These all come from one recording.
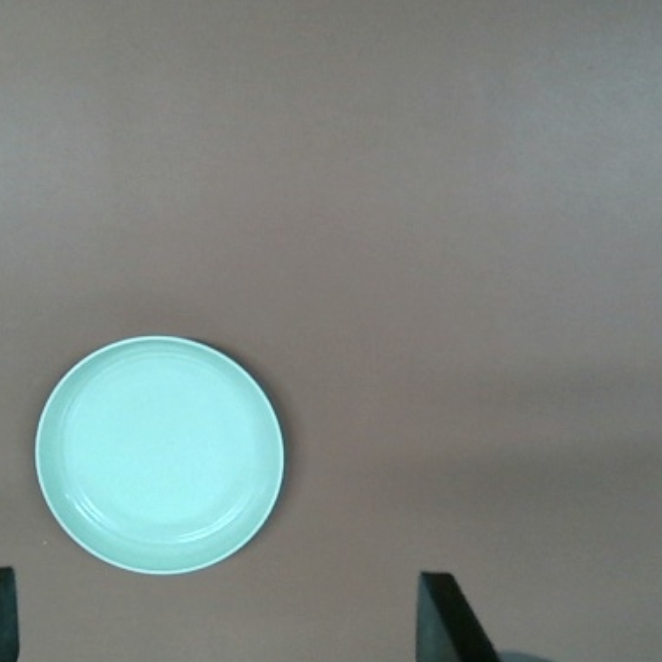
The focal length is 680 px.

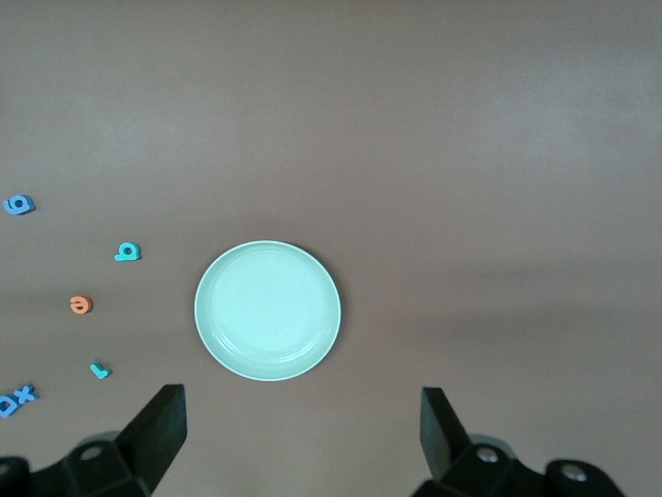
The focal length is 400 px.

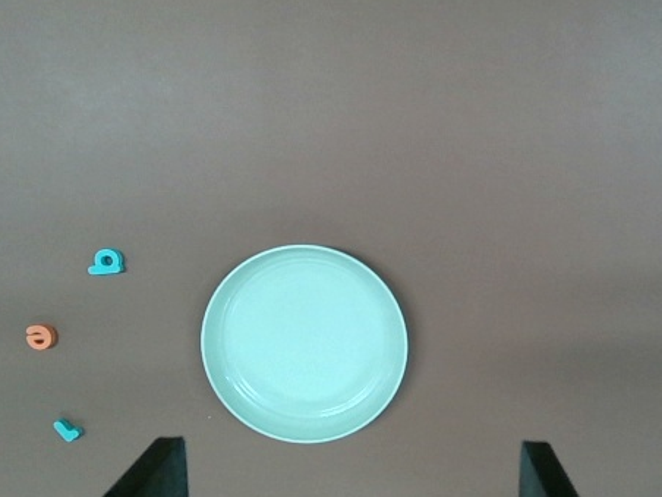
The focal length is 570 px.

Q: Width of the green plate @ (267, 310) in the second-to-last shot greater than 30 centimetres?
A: No
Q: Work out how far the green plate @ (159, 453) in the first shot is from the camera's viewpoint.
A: Approximately 56.6 centimetres
